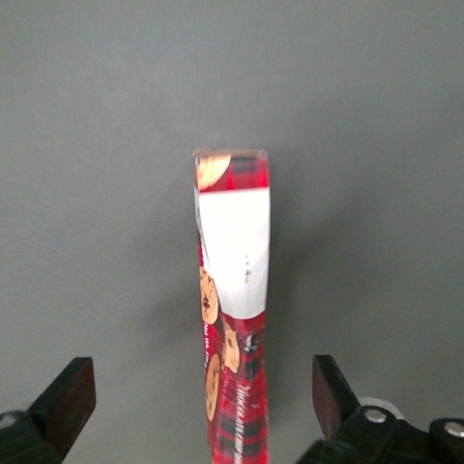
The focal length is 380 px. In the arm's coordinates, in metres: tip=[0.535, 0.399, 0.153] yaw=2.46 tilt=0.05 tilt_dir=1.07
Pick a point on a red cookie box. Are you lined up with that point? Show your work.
Red cookie box: pixel (234, 300)
Spot straight below the gripper: (207, 288)
Error right in the picture ~ 0.017 m
Error up in the picture ~ -0.002 m
Picture right, in the arm's axes = (cos(yaw), sin(yaw)) = (cos(2.46), sin(2.46)) = (-0.777, 0.630)
Picture up, in the arm's axes = (-sin(yaw), cos(yaw)) = (-0.630, -0.777)
Move = error right * picture right + error up * picture up = 0.017 * (-0.777, 0.630) + (-0.002) * (-0.630, -0.777) = (-0.012, 0.012) m
Target = tip + move = (0.535, 0.399) + (-0.012, 0.012) = (0.523, 0.411) m
Distance to move = sqrt((-0.012)**2 + 0.012**2) = 0.017 m
Lined up (within 0.02 m)? 0.017 < 0.02, so yes
